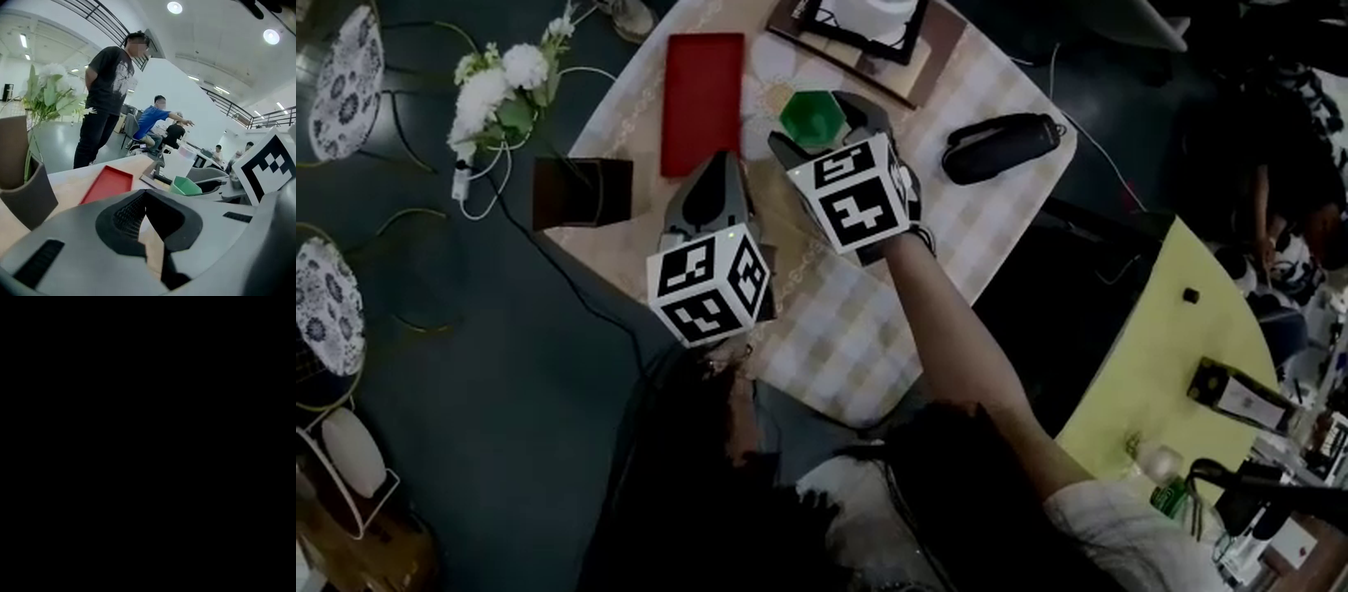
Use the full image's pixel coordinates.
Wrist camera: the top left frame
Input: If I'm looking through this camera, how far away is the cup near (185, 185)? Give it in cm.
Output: The camera is 17.8 cm from the cup near (185, 185).
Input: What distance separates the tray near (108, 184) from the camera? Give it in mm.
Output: Approximately 224 mm.
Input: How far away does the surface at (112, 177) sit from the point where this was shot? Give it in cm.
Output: Roughly 25.6 cm.
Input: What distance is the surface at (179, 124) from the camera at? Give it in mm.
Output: It's about 2306 mm away.
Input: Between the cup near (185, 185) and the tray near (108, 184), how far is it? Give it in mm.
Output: Best guess: 203 mm.
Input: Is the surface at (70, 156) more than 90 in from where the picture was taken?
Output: no
